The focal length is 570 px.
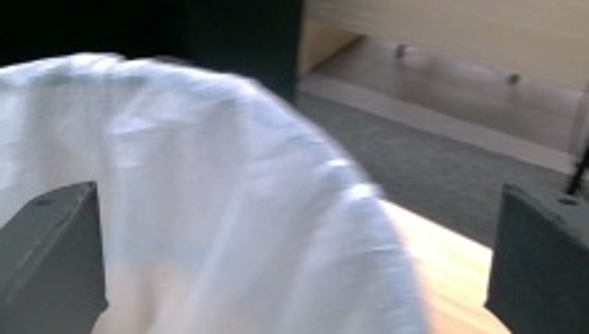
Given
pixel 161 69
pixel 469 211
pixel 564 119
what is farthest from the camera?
pixel 564 119

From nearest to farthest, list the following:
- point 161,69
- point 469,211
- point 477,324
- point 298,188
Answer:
point 298,188, point 161,69, point 477,324, point 469,211

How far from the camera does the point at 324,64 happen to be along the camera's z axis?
7.444ft

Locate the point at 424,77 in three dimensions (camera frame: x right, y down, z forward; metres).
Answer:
(0.469, -0.326, 2.145)

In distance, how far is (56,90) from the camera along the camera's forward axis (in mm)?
218

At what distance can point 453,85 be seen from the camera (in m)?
2.089

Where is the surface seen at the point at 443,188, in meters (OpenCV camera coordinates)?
(0.413, 0.060, 1.646)

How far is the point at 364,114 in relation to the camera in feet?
6.472

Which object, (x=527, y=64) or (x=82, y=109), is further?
(x=527, y=64)

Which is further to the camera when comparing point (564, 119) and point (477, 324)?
point (564, 119)

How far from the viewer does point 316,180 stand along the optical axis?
168mm

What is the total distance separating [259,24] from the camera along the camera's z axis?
1.469 meters

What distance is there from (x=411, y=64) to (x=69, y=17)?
1.496m

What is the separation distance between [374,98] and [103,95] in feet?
6.171

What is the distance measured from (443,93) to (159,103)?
1940mm

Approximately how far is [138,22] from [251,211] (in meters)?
1.038

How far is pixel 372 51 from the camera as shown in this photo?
233.0 cm

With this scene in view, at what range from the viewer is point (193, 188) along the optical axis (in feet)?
0.697

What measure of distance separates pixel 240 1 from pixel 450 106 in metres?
0.914

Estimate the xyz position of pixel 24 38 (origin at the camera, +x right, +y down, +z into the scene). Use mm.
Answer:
(-465, -223, 952)

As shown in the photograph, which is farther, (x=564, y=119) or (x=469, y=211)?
(x=564, y=119)

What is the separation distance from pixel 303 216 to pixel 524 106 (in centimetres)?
194.9

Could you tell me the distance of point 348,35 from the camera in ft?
7.809
